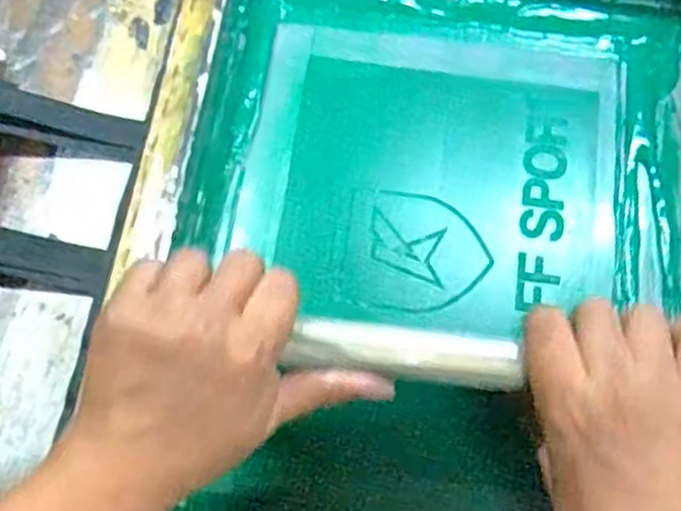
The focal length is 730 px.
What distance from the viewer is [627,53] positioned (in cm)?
57.2

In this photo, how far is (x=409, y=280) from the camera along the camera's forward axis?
49.4 centimetres

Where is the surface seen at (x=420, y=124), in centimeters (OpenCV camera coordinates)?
(6.0, -9.5, 54.8)

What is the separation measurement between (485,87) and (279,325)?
30.4 cm

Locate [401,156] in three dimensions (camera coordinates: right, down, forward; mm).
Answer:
(45, -70, 537)

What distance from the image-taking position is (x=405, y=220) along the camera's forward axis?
0.52 m

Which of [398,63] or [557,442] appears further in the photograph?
[398,63]

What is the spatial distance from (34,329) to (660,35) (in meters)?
0.50

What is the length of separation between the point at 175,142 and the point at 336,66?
0.474 ft

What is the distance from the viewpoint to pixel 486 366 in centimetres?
35.1

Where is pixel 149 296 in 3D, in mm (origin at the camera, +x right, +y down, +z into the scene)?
(-86, 19, 335)

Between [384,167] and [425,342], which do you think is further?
[384,167]

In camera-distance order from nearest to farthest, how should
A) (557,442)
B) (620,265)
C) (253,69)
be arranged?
(557,442) < (620,265) < (253,69)

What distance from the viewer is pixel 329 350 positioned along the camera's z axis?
355mm

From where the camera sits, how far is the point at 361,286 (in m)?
0.49

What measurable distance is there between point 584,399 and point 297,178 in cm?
27.5

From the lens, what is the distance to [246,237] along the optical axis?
505 millimetres

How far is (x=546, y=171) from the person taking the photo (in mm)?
532

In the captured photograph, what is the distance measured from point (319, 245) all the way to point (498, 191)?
135 mm

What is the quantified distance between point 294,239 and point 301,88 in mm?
120

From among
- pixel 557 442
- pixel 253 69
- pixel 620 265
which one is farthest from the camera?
pixel 253 69

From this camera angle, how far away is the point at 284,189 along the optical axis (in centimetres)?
52.2

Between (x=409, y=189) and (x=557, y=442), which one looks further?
(x=409, y=189)
